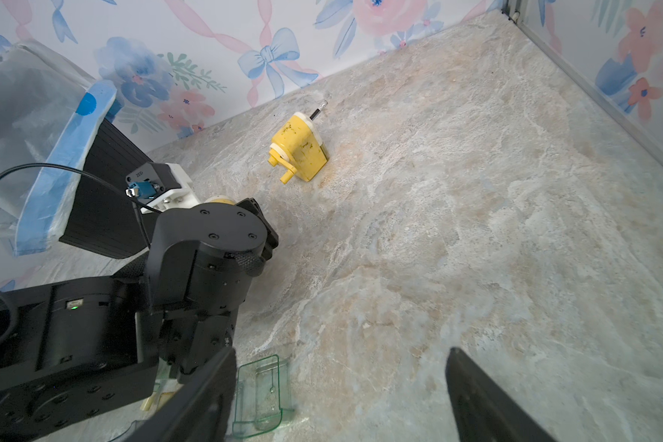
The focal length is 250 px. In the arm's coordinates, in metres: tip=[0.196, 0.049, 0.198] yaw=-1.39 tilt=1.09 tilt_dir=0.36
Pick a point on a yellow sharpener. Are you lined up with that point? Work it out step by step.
Yellow sharpener: at (296, 144)
Where the gripper would land if lowered vertically: (409, 386)
Error right in the image ≈ -0.117 m
Error up in the image ≈ 0.283 m
Image right, in the arm's axes = (cos(yaw), sin(yaw)) = (cos(-1.39), sin(-1.39)) = (0.180, -0.984)
Image up, in the arm's axes = (-sin(yaw), cos(yaw)) = (0.984, 0.180)
Move = error right × image right + error up × image up = -0.117 × (0.180, -0.984) + 0.283 × (0.984, 0.180) = (0.257, 0.166) m
Target = tip + move = (0.196, 0.049) + (0.257, 0.166) = (0.453, 0.215) m
Length of the move = √(0.257² + 0.166²) = 0.306 m
Lined up (within 0.02 m)? 0.306 ≥ 0.02, so no
